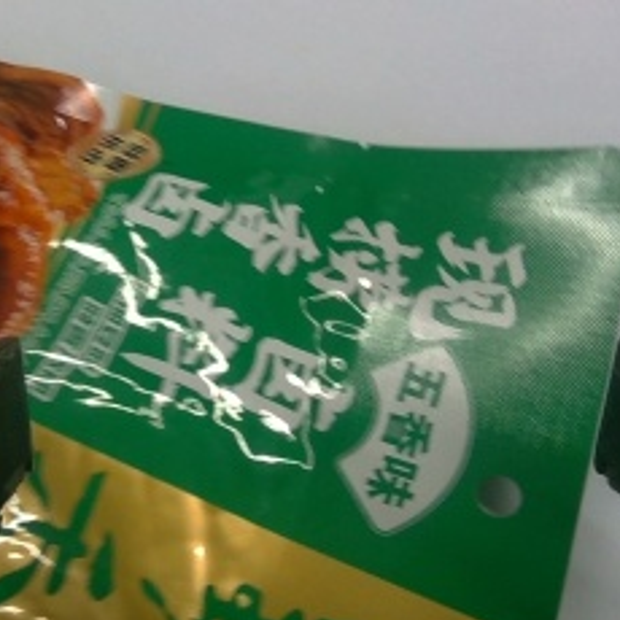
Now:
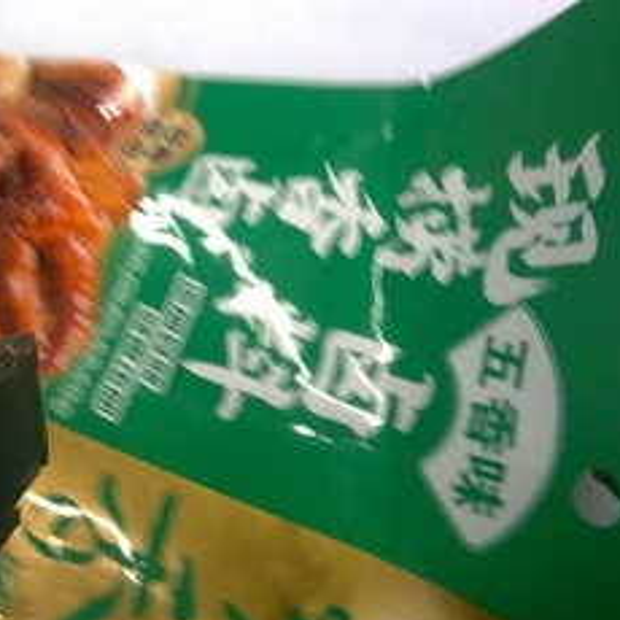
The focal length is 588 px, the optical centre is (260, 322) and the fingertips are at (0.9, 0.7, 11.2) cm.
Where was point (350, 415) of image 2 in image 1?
[276, 412]
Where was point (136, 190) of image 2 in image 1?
[91, 192]
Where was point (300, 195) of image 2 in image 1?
[246, 218]
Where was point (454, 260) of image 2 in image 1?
[381, 295]
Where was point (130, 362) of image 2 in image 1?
[68, 347]
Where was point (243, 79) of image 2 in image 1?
[203, 114]
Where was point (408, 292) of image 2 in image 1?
[336, 313]
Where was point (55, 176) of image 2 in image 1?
[9, 168]
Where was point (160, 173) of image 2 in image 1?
[116, 180]
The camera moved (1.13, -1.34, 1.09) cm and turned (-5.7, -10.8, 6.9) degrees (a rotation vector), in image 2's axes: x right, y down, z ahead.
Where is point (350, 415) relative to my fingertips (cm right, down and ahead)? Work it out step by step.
Match in image 1: (276, 412)
Lens distortion: small
With the camera's turn undone = (276, 412) rotated by (5.7, 10.8, -6.9) degrees = (395, 345)
Shift in y = 345 − 415 = -70 px
Pixels from centre = 345 − 322 = 23 px
Depth = (focal length × move down − pixels from centre × move ahead) ÷ shift = (588 × (-1.34) − 23 × 1.09) ÷ (-70) = (-787.92 − 25.07) ÷ (-70) = -812.99 ÷ (-70) = 11.6 cm
Right of the camera = (x − centre x) × depth ÷ focal length = (350 − 260) × 11.6 ÷ 588 = 1.8 cm
Down from the camera = (y − centre y) × depth ÷ focal length = (415 − 322) × 11.6 ÷ 588 = 1.8 cm
Offset = (right, down, depth) − fingertips = (1.8, 1.8, 11.6) − (0.9, 0.7, 11.2) = (0.9, 1.1, 0.4) cm
Between the fingers? maybe
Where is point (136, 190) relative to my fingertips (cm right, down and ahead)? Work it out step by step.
Match in image 1: (91, 192)
Lens distortion: small
With the camera's turn undone = (91, 192) rotated by (5.7, 10.8, -6.9) degrees = (186, 150)
Shift in x = 186 − 136 = 50 px
Pixels from centre = 186 − 260 = -74 px
Depth = (focal length × move right − pixels from centre × move ahead) ÷ shift = (588 × 1.13 − (-74) × 1.09) ÷ 50 = (664.44 − (-80.66)) ÷ 50 = 745.1 ÷ 50 = 14.9 cm
Right of the camera = (x − centre x) × depth ÷ focal length = (136 − 260) × 14.9 ÷ 588 = -3.1 cm
Down from the camera = (y − centre y) × depth ÷ focal length = (190 − 322) × 14.9 ÷ 588 = -3.3 cm
Offset = (right, down, depth) − fingertips = (-3.1, -3.3, 14.9) − (0.9, 0.7, 11.2) = (-4.0, -4.0, 3.7) cm
Between the fingers? no
